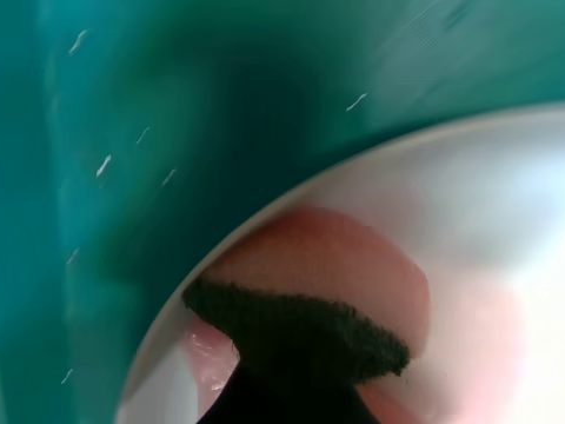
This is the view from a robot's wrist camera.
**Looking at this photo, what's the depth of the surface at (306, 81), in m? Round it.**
0.08 m

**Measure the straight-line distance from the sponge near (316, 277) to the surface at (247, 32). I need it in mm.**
52 mm

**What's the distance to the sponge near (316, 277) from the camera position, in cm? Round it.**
8 cm

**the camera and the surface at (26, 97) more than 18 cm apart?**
No

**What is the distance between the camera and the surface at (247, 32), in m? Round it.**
0.08 m

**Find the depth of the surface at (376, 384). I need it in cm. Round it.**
10 cm

